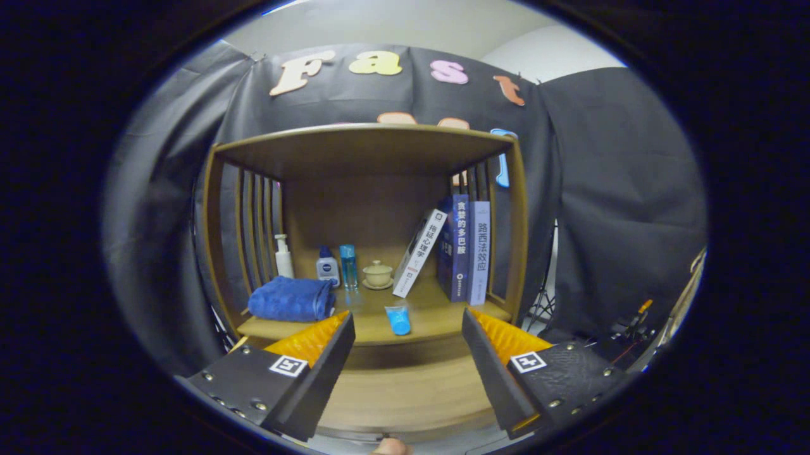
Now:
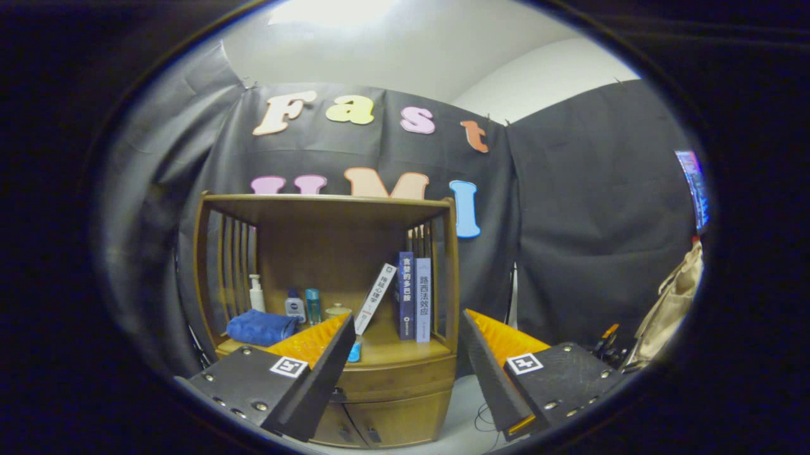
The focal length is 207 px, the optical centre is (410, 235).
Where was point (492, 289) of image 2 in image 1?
[535, 245]
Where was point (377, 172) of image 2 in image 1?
[413, 116]
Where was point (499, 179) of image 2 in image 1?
[539, 131]
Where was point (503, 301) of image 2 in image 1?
[544, 261]
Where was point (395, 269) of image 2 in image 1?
[445, 216]
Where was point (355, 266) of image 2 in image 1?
[395, 219]
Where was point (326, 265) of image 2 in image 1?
[359, 219]
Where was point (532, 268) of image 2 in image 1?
[573, 228]
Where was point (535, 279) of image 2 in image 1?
[575, 239]
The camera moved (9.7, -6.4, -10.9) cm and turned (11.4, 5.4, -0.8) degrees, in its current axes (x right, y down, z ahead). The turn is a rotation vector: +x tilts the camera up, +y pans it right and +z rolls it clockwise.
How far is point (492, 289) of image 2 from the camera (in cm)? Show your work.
In image 1: (535, 245)
Lens distortion: too large to triangulate
Depth by eye ≈ 100.6 cm
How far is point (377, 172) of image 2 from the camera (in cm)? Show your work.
In image 1: (413, 116)
Lens distortion: too large to triangulate
Depth by eye ≈ 90.6 cm
